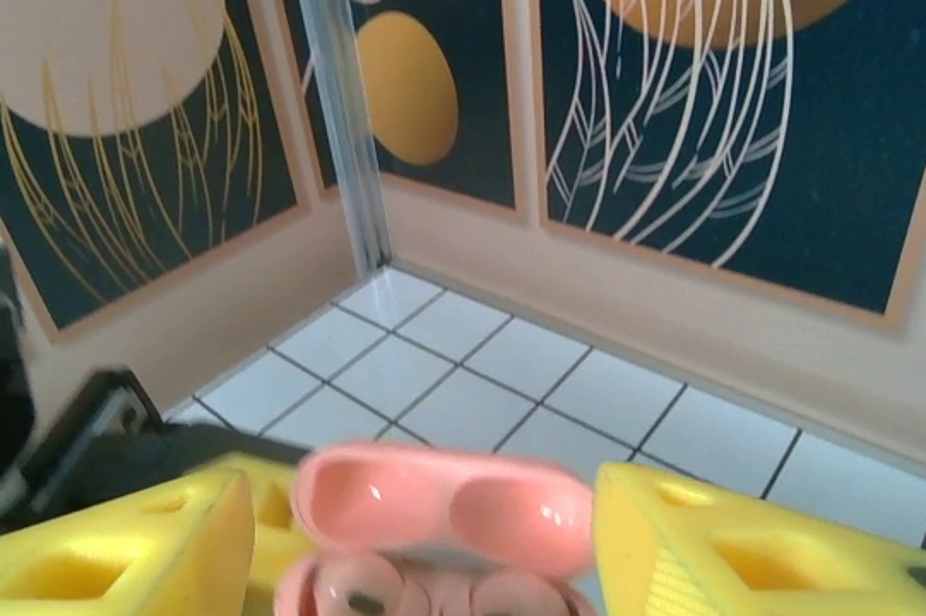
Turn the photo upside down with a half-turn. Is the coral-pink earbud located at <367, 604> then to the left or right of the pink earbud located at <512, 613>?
right
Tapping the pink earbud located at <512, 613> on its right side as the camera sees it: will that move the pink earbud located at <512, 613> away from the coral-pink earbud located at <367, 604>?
no
